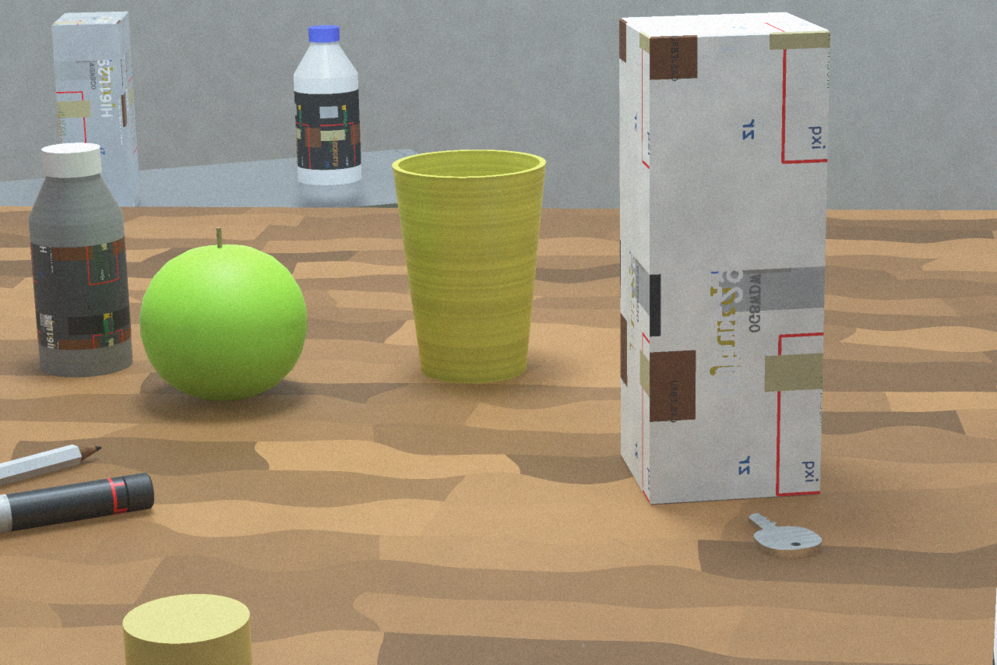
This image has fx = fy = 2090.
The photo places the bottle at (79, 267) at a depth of 1.082 metres.
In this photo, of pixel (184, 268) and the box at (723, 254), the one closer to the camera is the box at (723, 254).
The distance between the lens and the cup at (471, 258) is 1.048 metres.
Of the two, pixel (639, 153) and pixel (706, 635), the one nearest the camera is pixel (706, 635).
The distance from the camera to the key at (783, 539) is 0.838 metres.
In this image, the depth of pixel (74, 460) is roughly 0.951 metres.
